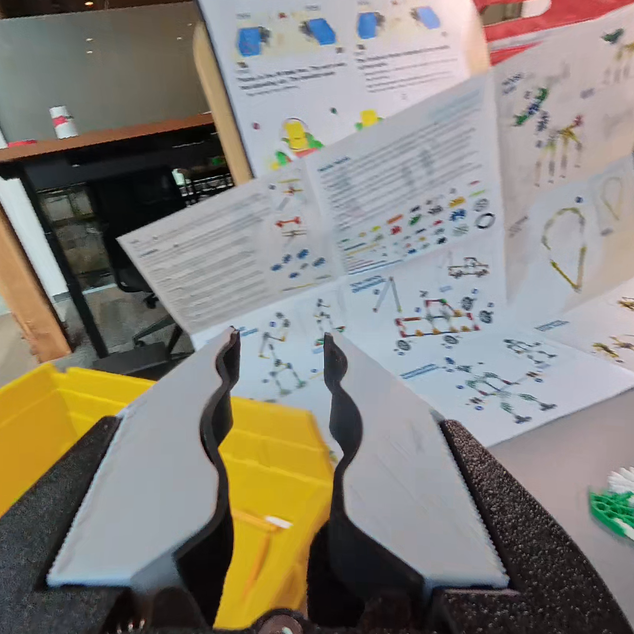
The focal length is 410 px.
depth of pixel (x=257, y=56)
17.4 inches.
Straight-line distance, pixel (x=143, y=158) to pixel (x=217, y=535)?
68.7 inches.
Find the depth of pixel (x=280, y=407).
10.2 inches.
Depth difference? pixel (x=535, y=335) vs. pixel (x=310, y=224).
3.1 inches.
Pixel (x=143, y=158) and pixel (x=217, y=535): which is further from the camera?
Pixel (x=143, y=158).
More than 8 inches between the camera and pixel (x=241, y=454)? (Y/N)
Y.
